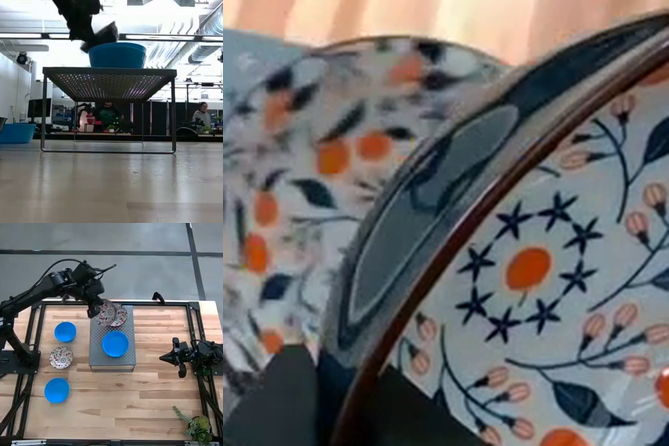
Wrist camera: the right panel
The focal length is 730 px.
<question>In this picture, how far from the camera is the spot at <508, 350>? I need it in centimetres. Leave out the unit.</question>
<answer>15.3</answer>
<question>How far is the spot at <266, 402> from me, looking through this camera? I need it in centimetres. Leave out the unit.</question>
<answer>8.1</answer>
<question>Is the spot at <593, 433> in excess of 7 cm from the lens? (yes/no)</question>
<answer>Yes</answer>
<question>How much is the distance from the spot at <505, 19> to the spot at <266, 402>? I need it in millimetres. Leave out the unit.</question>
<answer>434</answer>
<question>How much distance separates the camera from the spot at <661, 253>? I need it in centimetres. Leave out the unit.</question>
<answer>16.1</answer>
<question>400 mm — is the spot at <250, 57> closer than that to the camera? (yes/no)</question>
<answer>Yes</answer>
